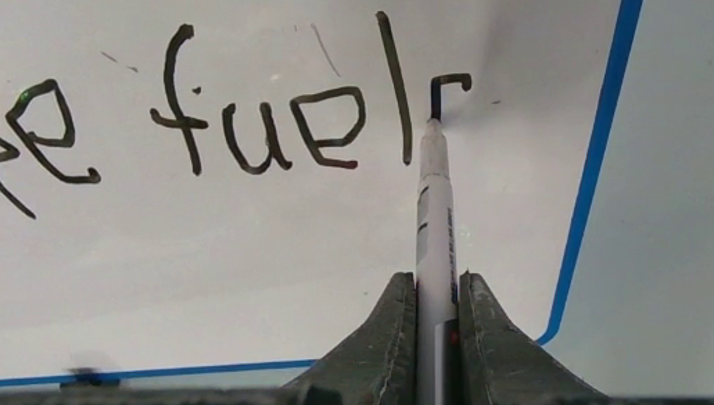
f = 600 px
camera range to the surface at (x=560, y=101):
17.4 centimetres
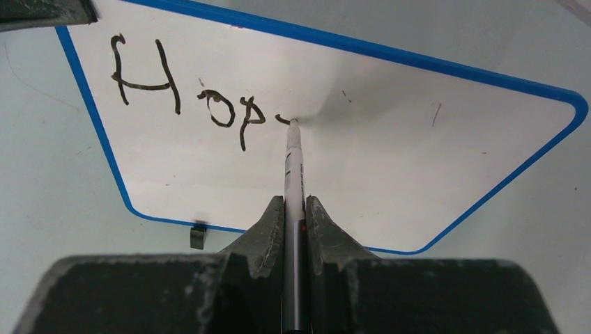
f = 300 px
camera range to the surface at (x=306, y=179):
23.5 centimetres
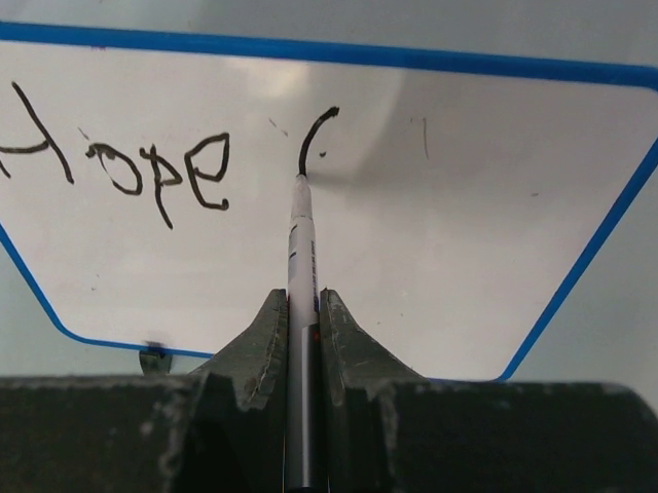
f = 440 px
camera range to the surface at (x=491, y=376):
28.3 centimetres
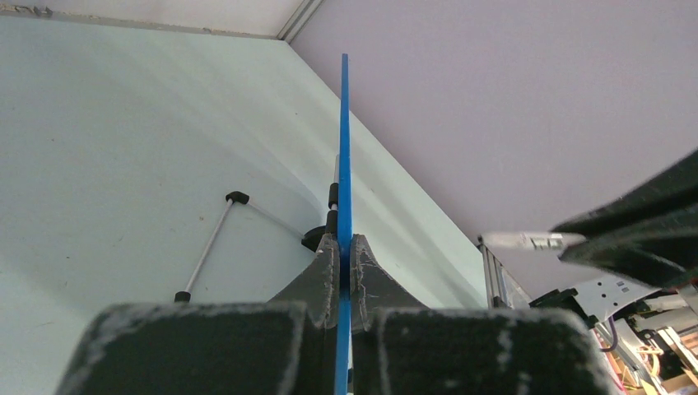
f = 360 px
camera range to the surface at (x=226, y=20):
62.8 centimetres
